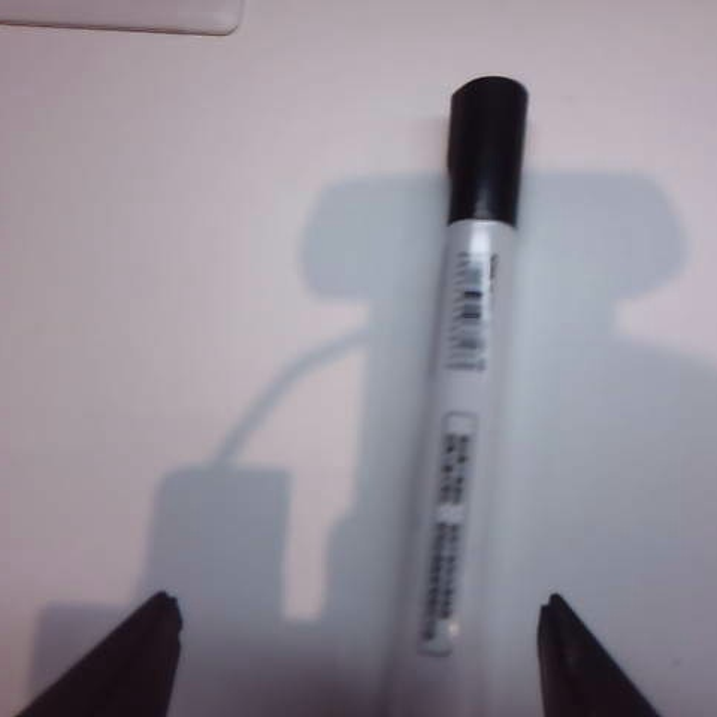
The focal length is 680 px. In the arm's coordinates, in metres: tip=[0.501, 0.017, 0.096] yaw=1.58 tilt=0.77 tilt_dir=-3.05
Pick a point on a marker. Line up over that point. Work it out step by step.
Marker: at (469, 375)
Spot straight below the gripper: (397, 587)
Error right in the picture ≈ 0.014 m
Error up in the picture ≈ 0.041 m
Picture right, in the arm's axes = (cos(yaw), sin(yaw)) = (cos(1.58), sin(1.58)) = (-0.009, 1.000)
Picture up, in the arm's axes = (-sin(yaw), cos(yaw)) = (-1.000, -0.009)
Move = error right * picture right + error up * picture up = 0.014 * (-0.009, 1.000) + 0.041 * (-1.000, -0.009) = (-0.041, 0.014) m
New position = tip + move = (0.501, 0.017) + (-0.041, 0.014) = (0.460, 0.031) m
Length of the move = sqrt((-0.041)^2 + 0.014^2) = 0.043 m
Lined up to begin with (within 0.02 m)? 0.043 >= 0.02, so no
